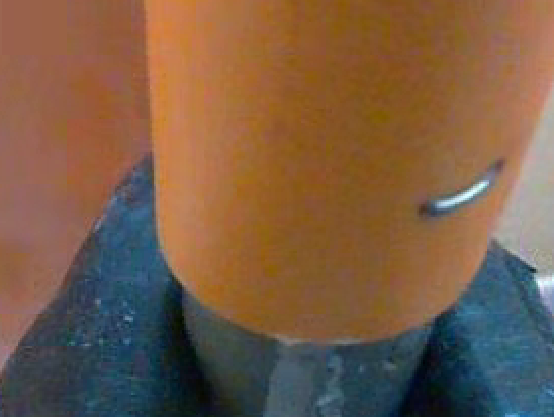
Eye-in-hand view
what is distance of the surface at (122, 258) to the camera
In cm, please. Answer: ~6.9 cm
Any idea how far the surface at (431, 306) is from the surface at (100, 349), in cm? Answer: ~2.5 cm
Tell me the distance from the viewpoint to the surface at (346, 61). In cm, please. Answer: ~5.2 cm
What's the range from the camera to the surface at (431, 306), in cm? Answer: ~6.2 cm
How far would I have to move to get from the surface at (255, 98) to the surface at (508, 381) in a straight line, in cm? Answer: ~3.0 cm
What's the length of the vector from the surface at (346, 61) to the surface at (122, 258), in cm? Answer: ~2.8 cm
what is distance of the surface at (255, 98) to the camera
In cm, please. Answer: ~5.6 cm
